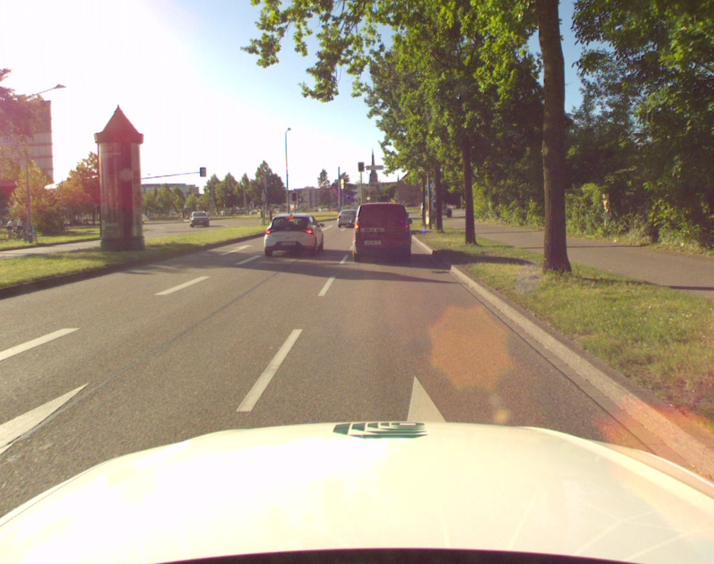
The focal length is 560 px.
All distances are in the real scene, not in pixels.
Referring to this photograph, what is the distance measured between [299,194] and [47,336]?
47.2 metres

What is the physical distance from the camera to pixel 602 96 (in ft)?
51.5

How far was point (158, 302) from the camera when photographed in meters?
9.92

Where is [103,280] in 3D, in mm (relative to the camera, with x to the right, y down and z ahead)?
(-5953, -82, 13388)

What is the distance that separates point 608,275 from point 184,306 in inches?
315

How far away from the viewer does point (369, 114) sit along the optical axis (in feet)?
98.9

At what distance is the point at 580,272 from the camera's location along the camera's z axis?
1140 cm

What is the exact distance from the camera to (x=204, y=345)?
672 centimetres

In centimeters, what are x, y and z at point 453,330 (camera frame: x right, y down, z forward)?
(125, 60, 732)

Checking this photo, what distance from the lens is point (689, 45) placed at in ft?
19.3

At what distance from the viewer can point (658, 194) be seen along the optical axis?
1501cm

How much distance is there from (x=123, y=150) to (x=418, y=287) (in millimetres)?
13912

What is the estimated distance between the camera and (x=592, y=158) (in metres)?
24.9

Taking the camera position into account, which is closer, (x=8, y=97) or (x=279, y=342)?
(x=279, y=342)

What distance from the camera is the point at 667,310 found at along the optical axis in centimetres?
705

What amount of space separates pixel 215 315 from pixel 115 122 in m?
14.7

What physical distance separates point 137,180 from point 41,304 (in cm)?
1185

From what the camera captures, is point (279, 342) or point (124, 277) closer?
point (279, 342)

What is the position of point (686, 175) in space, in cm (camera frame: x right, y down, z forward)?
(792, -252, 1299)

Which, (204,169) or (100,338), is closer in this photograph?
(100,338)

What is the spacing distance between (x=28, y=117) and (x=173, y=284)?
2648 cm

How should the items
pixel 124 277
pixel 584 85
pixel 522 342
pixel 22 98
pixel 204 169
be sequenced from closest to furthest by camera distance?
pixel 522 342 < pixel 124 277 < pixel 584 85 < pixel 22 98 < pixel 204 169

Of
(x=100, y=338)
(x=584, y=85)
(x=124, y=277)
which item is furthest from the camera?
(x=584, y=85)
